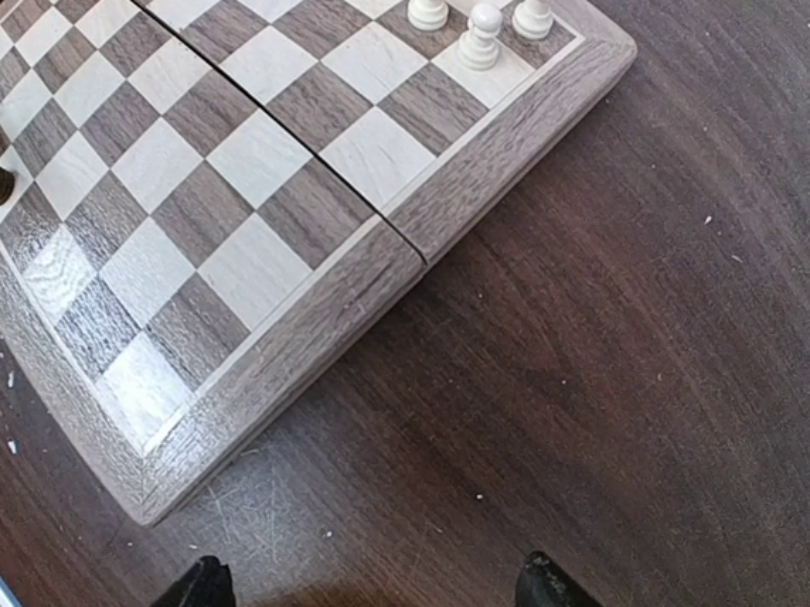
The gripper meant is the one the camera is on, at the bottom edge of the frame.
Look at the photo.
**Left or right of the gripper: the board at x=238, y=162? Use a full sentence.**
To grasp the board at x=238, y=162, the jaws have to slide left.

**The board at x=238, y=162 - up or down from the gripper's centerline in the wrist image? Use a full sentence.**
From the wrist cam's viewpoint, getting the tool on the board at x=238, y=162 means going up.

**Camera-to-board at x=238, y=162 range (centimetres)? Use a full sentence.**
The distance from the camera to the board at x=238, y=162 comes out to 16.3 centimeters.

